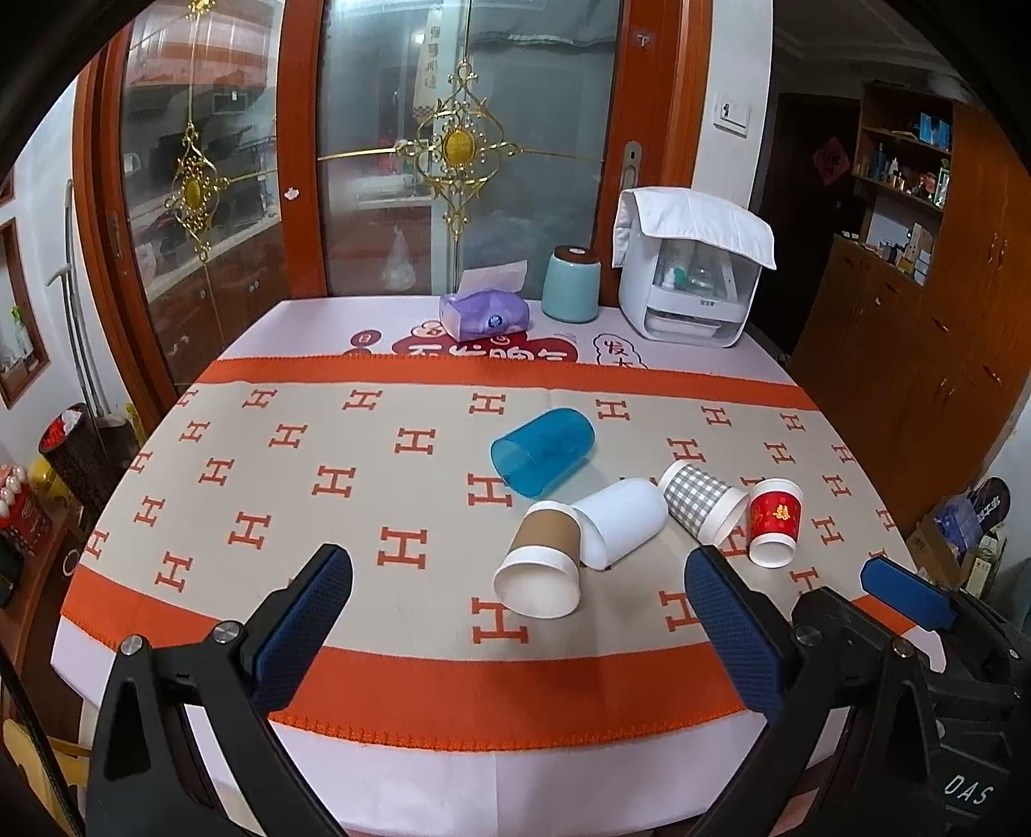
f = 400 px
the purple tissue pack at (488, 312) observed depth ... 25.4 inches
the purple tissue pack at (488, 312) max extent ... 6.1 inches
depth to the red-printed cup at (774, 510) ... 13.5 inches
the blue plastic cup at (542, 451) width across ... 2.8 inches
